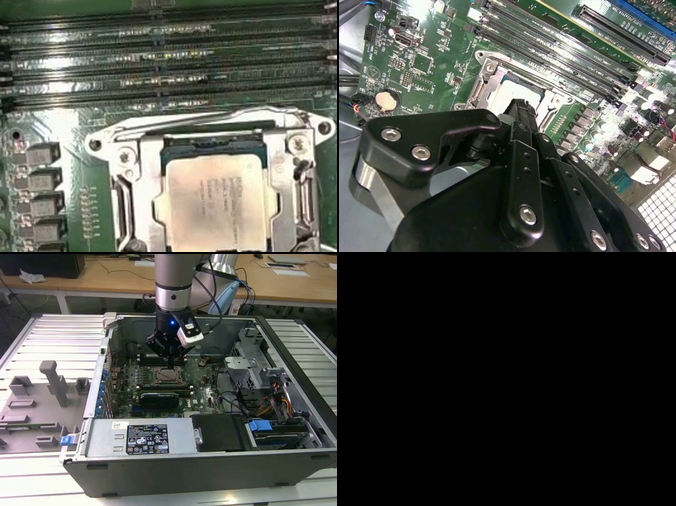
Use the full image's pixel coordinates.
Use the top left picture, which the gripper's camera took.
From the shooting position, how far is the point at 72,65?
0.204 metres

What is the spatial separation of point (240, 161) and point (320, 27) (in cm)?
6.3

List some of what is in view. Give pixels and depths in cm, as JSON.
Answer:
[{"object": "cpu cover", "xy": [294, 206], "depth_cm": 20.3}]

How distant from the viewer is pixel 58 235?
0.209 meters

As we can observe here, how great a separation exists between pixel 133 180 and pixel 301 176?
0.222ft

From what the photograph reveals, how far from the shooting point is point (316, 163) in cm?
20.4

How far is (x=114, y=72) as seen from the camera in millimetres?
204

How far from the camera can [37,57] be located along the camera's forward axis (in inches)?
8.01

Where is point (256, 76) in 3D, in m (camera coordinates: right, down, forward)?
(0.036, -0.020, 0.202)

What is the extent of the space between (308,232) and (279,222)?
1.4cm

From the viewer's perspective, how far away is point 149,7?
20.0 cm

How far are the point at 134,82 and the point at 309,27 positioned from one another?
0.243 feet

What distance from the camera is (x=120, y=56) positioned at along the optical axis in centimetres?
20.3

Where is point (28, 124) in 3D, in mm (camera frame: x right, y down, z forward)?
(-56, -1, 209)

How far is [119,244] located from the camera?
0.690ft
